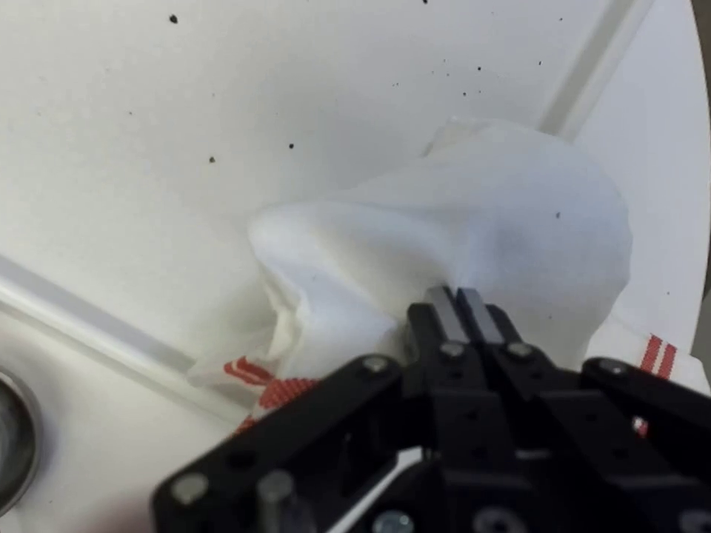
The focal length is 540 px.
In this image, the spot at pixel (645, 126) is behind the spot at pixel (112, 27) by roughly 0.081 metres.
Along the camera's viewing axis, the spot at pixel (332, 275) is 0.164 metres out.
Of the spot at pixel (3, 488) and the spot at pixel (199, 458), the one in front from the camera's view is the spot at pixel (199, 458).
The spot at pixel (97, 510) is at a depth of 0.332 metres.
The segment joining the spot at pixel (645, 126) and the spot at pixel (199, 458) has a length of 0.411 metres.
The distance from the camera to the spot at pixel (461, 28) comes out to 0.362 metres.
